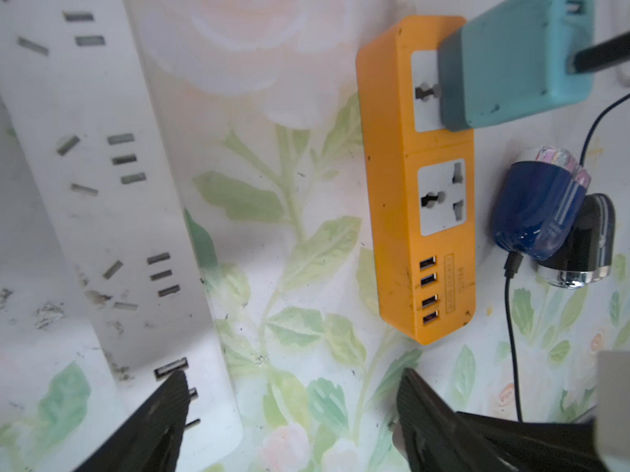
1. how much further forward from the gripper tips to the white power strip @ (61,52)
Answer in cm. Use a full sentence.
The axial distance from the jaws to the white power strip @ (61,52) is 3.6 centimeters.
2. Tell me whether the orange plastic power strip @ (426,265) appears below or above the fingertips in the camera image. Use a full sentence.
The orange plastic power strip @ (426,265) appears above the fingertips in the camera image.
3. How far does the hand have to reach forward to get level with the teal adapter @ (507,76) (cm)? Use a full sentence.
The forward distance from the fingertips along the gripper's pointing direction to the teal adapter @ (507,76) is 5.8 centimeters.
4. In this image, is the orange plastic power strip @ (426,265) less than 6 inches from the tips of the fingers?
Yes.
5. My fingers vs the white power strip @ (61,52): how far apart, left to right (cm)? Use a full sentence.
The arm's lateral step to align the jaws with the white power strip @ (61,52) is 7.3 centimeters left.
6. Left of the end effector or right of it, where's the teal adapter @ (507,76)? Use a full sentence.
The lateral correction needed for the teal adapter @ (507,76) is to the right.
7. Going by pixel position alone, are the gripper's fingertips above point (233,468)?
Yes.
